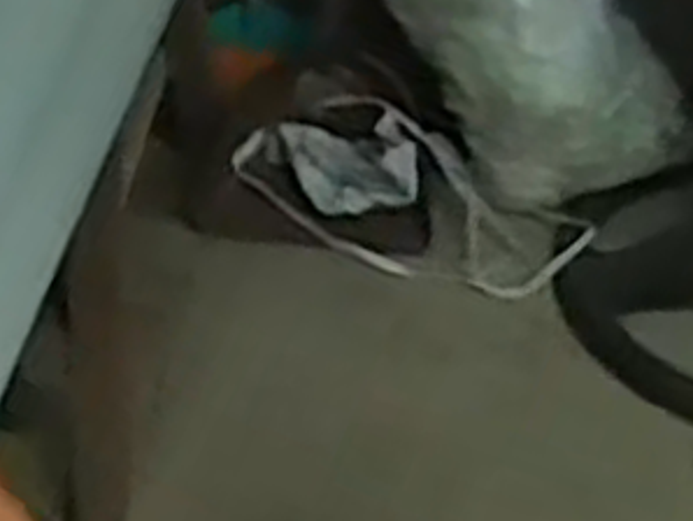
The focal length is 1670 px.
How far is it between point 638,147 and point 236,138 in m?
0.441

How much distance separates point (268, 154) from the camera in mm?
1811

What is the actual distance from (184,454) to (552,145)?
0.513m

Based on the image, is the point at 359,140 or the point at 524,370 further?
the point at 359,140

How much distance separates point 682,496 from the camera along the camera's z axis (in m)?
1.484

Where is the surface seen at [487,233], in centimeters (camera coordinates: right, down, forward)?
(14.4, -2.7, 170.3)

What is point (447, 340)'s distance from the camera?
1.588 meters

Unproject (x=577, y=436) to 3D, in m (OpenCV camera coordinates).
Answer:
(0.208, 0.158, 1.501)

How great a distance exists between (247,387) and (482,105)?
15.20 inches

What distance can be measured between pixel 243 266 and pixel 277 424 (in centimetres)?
22.2

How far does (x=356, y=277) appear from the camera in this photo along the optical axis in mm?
1691

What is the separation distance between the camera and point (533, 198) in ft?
5.780

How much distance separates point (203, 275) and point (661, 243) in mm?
459

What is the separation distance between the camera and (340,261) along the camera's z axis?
171.4cm

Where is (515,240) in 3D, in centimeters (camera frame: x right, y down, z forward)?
(18.0, -2.1, 177.9)

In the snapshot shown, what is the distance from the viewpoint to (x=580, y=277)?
166.4cm

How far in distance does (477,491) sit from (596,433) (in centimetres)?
12.1

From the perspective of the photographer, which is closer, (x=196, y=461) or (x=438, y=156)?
(x=196, y=461)

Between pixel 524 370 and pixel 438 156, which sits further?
pixel 438 156

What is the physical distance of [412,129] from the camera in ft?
5.755

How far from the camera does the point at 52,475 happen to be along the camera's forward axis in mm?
1401
